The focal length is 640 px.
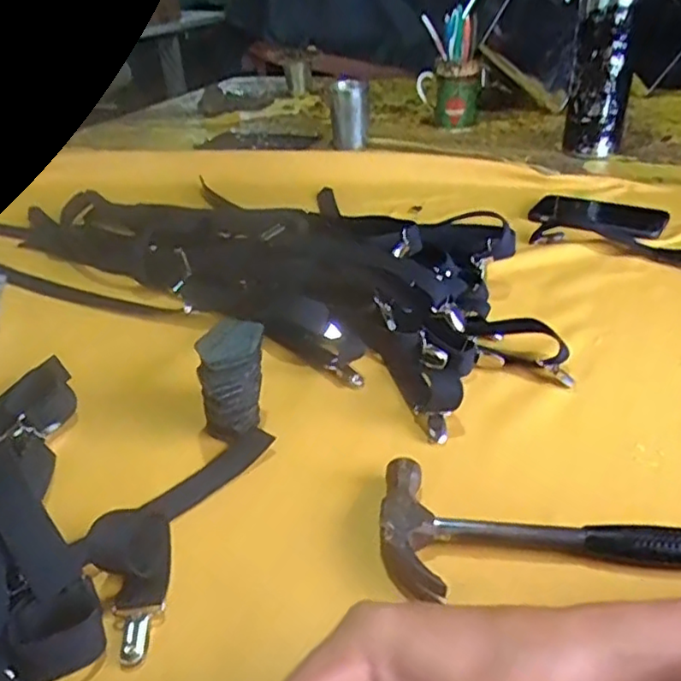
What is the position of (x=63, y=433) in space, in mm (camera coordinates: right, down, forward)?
(-209, 70, 483)

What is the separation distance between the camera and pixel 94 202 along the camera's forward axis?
863 millimetres

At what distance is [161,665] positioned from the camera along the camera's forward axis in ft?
1.079

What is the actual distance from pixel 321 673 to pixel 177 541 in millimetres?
180

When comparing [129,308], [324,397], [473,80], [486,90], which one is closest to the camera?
[324,397]

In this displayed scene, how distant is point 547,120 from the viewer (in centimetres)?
108.9

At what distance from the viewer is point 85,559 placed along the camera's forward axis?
1.152 feet

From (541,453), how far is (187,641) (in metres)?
0.268

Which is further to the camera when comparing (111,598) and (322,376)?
(322,376)

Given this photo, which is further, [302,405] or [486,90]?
[486,90]

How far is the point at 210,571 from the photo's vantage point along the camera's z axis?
0.371 meters

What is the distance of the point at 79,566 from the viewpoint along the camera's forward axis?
0.348 meters

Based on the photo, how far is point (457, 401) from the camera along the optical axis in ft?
1.510

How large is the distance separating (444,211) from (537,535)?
20.86 inches

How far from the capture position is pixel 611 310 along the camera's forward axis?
0.587m

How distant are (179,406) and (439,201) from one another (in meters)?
0.466

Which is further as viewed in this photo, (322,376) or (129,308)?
(129,308)

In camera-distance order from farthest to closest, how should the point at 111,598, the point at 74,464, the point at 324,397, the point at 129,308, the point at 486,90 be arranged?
the point at 486,90 → the point at 129,308 → the point at 324,397 → the point at 74,464 → the point at 111,598

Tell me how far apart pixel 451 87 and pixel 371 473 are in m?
0.846

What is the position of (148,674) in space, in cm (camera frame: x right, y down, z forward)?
(-9.8, 17.0, 32.4)

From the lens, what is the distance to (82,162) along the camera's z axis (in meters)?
0.917

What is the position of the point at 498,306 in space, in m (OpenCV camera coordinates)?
(0.155, -0.033, 0.628)

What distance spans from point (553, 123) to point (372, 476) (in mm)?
842
